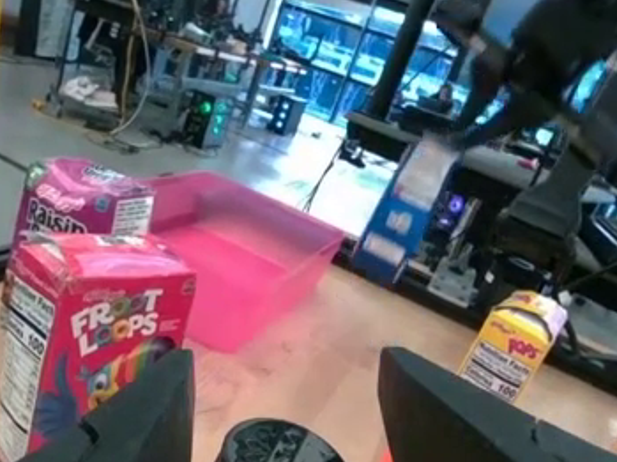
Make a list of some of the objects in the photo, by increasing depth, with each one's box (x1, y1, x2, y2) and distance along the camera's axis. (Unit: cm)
- cardboard box: [12, 158, 154, 251], 34.2 cm
- pink plastic bin: [149, 172, 343, 352], 66.1 cm
- black computer tower: [267, 96, 306, 136], 467.1 cm
- black computer tower: [182, 90, 233, 149], 480.4 cm

